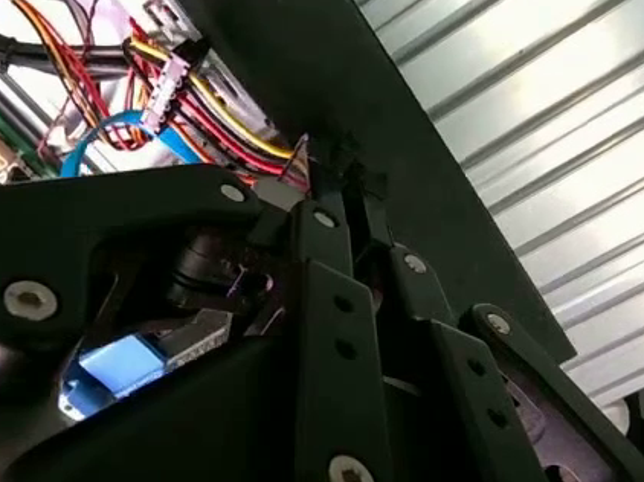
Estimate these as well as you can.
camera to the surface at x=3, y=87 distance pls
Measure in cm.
I'd say 31.8 cm.

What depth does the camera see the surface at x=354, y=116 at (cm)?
That's 16.7 cm.

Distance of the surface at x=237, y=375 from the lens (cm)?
It's about 8.0 cm away.

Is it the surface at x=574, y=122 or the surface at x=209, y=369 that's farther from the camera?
The surface at x=574, y=122 is deeper.

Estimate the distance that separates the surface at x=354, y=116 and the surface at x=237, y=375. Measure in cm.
That's roughly 10.3 cm.

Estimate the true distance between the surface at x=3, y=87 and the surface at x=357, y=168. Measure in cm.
About 25.2 cm.

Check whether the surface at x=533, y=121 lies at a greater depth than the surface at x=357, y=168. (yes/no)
yes

